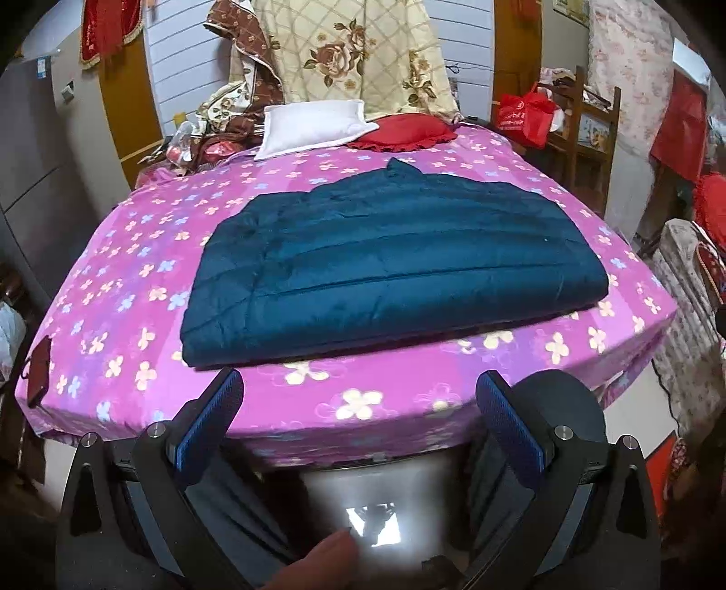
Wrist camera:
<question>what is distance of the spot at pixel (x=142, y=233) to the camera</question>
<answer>550 millimeters</answer>
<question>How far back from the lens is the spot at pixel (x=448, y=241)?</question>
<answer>284 millimeters</answer>
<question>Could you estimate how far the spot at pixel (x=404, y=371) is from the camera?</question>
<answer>280 millimeters</answer>
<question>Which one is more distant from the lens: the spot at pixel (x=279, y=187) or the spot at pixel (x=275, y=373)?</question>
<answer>The spot at pixel (x=279, y=187)</answer>
